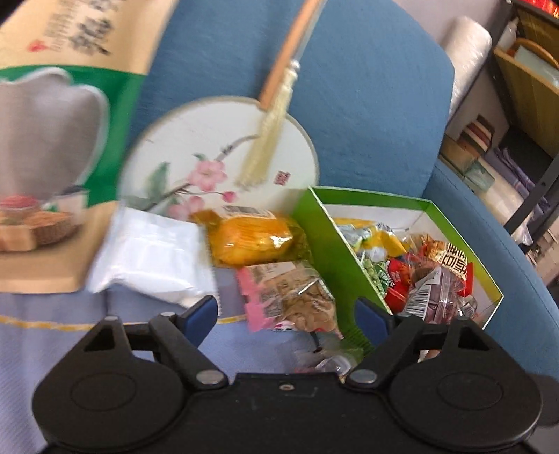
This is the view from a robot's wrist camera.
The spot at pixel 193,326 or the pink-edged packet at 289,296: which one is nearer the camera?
The spot at pixel 193,326 is nearer.

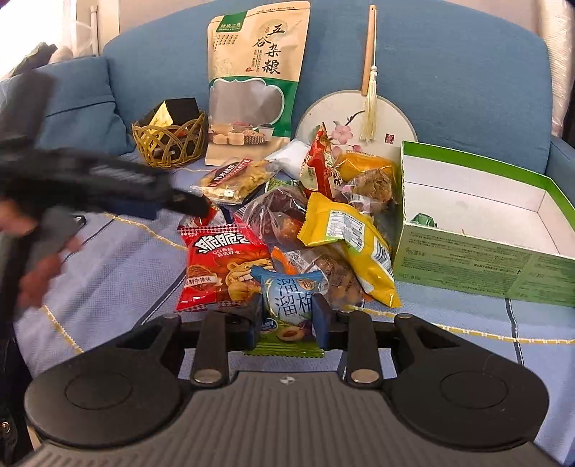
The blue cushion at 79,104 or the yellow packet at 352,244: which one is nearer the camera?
The yellow packet is nearer.

